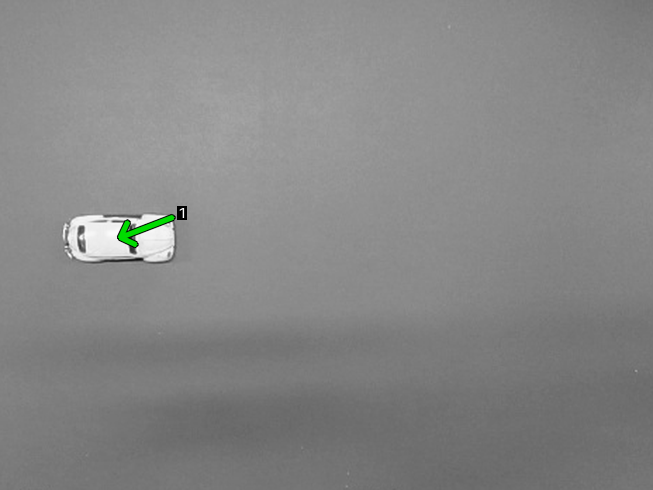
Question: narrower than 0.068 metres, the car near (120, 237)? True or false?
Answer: true

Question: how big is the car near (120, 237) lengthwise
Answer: I'd guess 0.109 metres.

